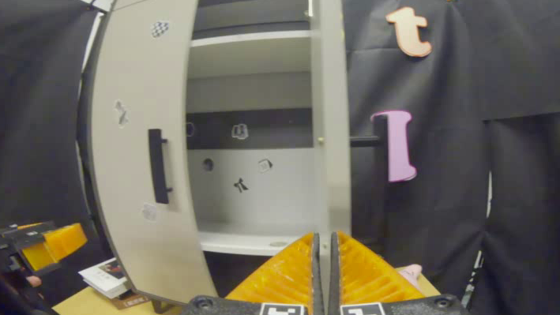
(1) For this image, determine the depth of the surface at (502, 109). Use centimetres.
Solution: Around 67.3cm.
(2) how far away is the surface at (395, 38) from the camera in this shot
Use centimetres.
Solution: Around 85.7cm.
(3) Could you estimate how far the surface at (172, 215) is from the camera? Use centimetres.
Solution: Around 44.9cm.
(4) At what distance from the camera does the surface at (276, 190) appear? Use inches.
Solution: Around 27.6in.
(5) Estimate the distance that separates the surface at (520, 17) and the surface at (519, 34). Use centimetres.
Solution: Around 8.0cm.
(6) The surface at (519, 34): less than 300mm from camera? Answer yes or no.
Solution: No.
